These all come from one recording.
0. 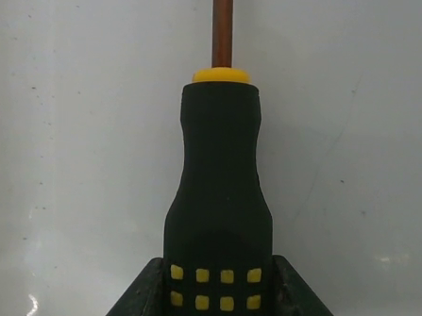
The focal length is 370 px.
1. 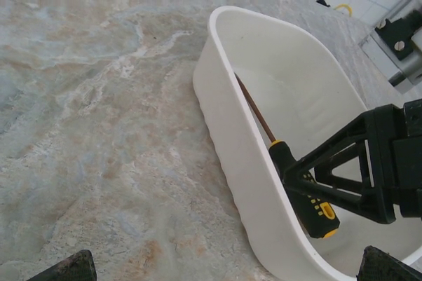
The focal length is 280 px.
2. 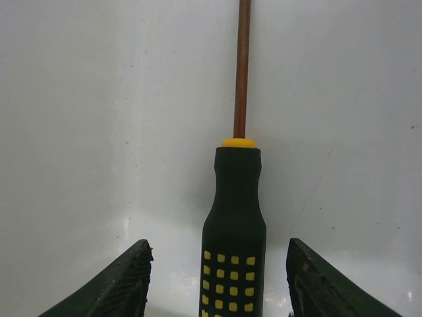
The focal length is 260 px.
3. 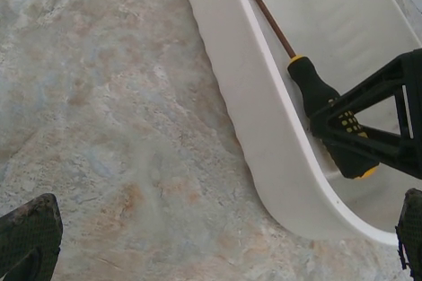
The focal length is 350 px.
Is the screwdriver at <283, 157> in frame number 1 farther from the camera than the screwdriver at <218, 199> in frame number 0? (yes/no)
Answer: Yes.
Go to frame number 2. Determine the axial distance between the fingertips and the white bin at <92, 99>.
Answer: 6.5 centimetres.
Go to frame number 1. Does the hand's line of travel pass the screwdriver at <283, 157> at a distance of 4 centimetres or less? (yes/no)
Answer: No.
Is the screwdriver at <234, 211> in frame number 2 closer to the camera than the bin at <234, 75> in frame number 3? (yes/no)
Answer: Yes.
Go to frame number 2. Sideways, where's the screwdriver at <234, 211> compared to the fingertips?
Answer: Right: 0.6 centimetres.
